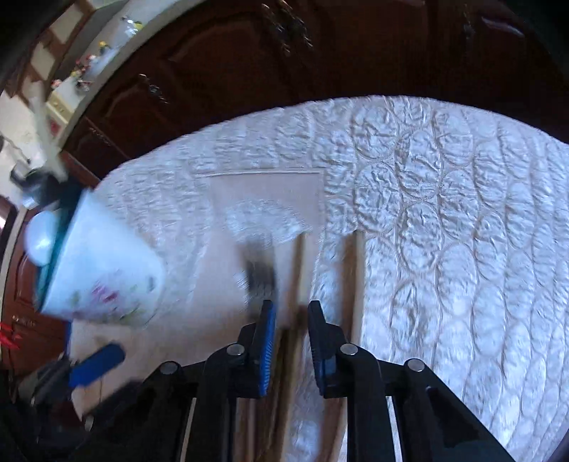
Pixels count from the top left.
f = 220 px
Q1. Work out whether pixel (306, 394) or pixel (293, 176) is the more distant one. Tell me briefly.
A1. Pixel (293, 176), I'd say.

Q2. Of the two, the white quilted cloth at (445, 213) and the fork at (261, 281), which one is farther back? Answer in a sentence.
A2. The fork is further away.

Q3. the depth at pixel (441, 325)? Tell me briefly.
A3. Approximately 10.0 cm.

